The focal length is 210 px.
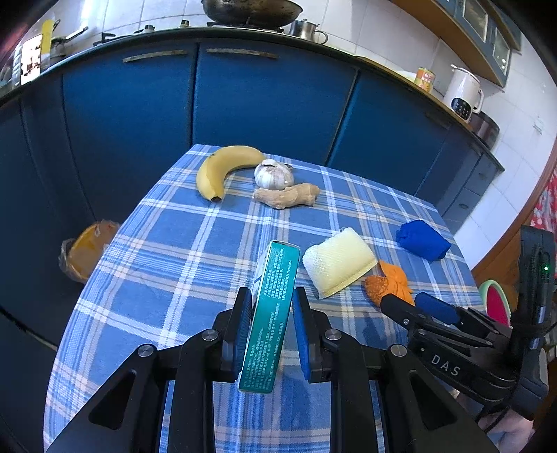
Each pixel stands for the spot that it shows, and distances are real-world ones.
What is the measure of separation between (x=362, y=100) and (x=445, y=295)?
0.499m

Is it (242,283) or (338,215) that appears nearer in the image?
(242,283)

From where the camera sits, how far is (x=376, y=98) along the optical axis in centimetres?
44.4

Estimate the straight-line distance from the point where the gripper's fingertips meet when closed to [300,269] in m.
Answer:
0.088

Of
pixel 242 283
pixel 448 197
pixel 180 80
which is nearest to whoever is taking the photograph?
pixel 242 283

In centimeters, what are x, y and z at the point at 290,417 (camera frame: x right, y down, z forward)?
(1.2, 13.2, 11.7)

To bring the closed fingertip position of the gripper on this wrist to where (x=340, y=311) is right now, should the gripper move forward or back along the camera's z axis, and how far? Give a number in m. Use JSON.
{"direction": "forward", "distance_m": 0.058}

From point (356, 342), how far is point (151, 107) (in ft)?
1.818

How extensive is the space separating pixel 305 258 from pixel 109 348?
19.9 cm

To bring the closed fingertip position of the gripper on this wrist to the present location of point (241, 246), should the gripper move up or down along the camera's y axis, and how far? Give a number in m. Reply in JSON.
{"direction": "up", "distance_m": 0.026}

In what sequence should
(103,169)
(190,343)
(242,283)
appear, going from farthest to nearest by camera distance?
(103,169), (242,283), (190,343)

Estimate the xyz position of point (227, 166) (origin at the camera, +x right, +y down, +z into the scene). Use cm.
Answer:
(-6.5, -10.3, 29.1)

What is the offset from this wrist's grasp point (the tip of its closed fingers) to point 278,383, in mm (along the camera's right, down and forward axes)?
(4, 75, 5)

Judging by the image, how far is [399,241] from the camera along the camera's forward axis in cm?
27.1

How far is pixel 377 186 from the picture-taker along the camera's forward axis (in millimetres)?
391

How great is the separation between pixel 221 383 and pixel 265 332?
0.225 ft

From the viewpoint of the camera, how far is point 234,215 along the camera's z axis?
9.91 inches

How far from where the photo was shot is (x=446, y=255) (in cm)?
28.1

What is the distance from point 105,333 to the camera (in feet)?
0.410

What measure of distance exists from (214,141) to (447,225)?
1.370 metres

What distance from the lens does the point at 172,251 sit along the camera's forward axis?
0.654ft

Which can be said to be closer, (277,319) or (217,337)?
(217,337)

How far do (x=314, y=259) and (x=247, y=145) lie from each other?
41.4cm

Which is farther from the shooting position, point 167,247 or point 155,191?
point 155,191

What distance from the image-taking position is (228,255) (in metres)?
0.210

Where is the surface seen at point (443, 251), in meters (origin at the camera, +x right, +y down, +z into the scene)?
(0.252, 0.019, 0.244)

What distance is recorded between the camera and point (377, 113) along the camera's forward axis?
18.87 inches
